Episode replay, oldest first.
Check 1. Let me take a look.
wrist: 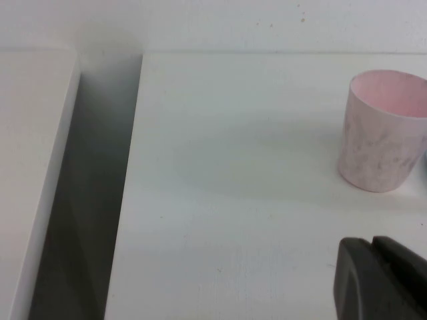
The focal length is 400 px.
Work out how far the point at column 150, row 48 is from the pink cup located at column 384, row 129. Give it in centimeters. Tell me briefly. Estimated: 36.4cm.
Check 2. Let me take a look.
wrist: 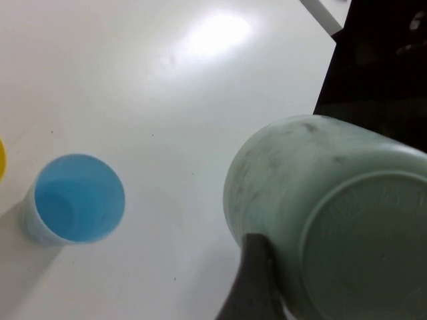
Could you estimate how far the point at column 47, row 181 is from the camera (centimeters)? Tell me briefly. It's 37.2cm away.
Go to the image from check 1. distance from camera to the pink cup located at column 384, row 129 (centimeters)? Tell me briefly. I'd estimate 30.5cm.
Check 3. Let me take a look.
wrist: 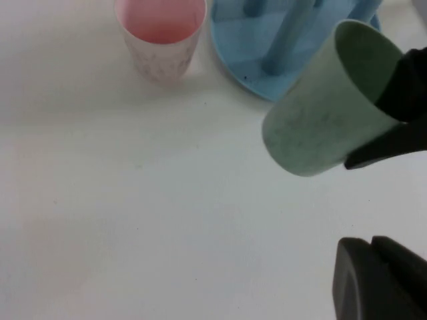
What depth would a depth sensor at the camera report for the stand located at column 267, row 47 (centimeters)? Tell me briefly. The stand located at column 267, row 47 sits about 43.8cm away.
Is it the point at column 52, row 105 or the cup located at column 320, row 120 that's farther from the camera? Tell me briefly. It would be the point at column 52, row 105.
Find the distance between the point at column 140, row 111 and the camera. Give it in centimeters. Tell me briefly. Its depth is about 40.7cm.
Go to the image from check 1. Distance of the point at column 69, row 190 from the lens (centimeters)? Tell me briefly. 72.0cm from the camera.
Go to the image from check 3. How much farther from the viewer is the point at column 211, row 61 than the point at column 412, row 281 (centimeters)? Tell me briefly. 34.3cm, approximately.
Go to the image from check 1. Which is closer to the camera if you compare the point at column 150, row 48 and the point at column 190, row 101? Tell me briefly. Pretty sure it's the point at column 190, row 101.
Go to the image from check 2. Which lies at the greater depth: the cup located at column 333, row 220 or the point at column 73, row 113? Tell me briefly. The more distant is the point at column 73, row 113.
